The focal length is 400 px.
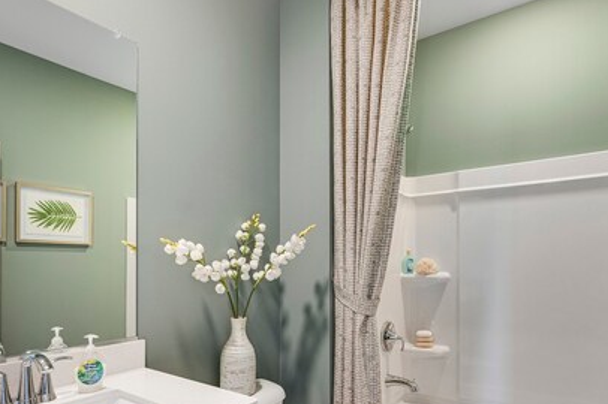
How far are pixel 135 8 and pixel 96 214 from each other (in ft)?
2.53

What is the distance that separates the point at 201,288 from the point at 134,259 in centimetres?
33

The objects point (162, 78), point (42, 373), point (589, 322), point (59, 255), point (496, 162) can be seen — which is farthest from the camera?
point (496, 162)

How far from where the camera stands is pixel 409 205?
256cm

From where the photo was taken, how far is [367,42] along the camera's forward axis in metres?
1.82

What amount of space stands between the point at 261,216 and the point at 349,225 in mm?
453

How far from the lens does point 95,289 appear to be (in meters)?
1.25

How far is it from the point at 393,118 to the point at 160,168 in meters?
0.95

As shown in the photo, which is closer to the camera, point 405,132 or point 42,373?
point 42,373

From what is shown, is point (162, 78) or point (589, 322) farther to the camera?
point (589, 322)

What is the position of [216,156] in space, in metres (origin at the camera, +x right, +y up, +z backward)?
(-0.39, 0.19, -1.74)

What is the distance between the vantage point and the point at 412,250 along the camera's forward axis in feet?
8.34

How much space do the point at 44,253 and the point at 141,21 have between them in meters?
0.90

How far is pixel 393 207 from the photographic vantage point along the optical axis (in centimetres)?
169

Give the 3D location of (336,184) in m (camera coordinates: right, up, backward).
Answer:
(0.14, 0.07, -1.82)

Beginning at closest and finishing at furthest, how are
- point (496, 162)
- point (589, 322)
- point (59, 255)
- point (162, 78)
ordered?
point (59, 255), point (162, 78), point (589, 322), point (496, 162)

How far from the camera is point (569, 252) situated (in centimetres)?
208

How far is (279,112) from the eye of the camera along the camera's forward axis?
6.94 ft

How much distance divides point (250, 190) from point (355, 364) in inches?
36.2

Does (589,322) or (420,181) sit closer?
(589,322)

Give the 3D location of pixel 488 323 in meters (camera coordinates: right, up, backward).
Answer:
(1.04, -0.70, -2.23)

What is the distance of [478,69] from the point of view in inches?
98.7

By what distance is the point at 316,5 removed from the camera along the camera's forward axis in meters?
2.07
